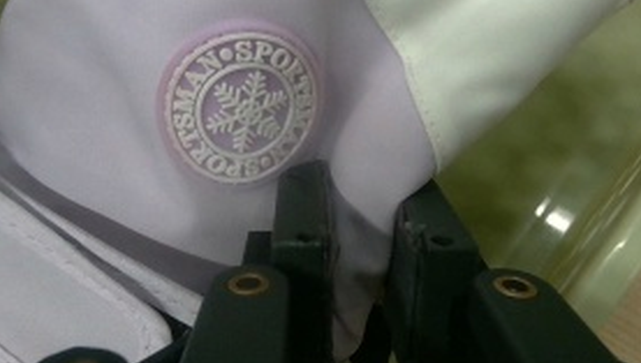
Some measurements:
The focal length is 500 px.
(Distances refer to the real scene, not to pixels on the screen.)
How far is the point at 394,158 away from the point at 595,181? about 0.103 meters
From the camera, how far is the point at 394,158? about 0.092 meters
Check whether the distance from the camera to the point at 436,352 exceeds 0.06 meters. yes
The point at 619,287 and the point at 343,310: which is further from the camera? the point at 619,287
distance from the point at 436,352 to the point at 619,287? about 0.097 meters
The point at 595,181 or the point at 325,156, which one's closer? the point at 325,156
